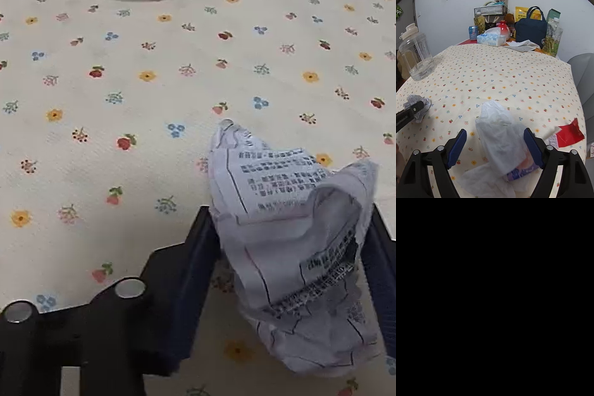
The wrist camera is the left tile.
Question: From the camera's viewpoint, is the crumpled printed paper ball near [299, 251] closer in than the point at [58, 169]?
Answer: Yes.

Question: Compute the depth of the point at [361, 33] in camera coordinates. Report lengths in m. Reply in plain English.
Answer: In camera coordinates, the point at [361, 33] has a depth of 0.209 metres.

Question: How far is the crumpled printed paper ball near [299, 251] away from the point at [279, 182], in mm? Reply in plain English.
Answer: The real-world distance between the crumpled printed paper ball near [299, 251] and the point at [279, 182] is approximately 24 millimetres.

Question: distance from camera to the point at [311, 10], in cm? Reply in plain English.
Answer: The range from the camera to the point at [311, 10] is 21.7 centimetres.

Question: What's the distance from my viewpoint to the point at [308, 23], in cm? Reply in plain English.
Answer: The point at [308, 23] lies at roughly 20.7 centimetres from the camera.

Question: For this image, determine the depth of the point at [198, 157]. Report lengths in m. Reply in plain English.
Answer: The point at [198, 157] sits 0.156 metres from the camera.

